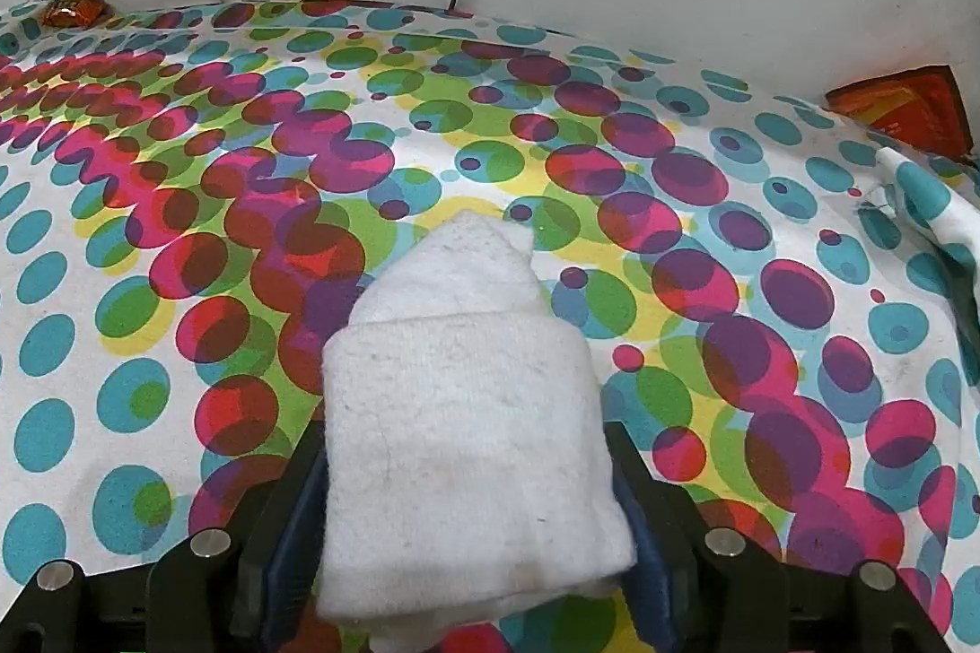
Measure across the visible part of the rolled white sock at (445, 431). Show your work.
Actual size ≈ 4.7 cm
Edge pixels: (326, 458), (600, 398)
Apparent size = sqrt((600 - 326)^2 + (458 - 398)^2) = 280 px
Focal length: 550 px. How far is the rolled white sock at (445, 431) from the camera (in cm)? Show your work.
Distance from the camera = focal length * actual size / apparent size = 550 * 4.7 / 280 = 9.2 cm
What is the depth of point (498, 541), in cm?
7.7
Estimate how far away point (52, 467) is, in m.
0.12
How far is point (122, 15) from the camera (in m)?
0.31
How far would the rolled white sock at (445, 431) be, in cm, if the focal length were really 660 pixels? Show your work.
Distance from the camera = focal length * actual size / apparent size = 660 * 4.7 / 280 = 11.1 cm
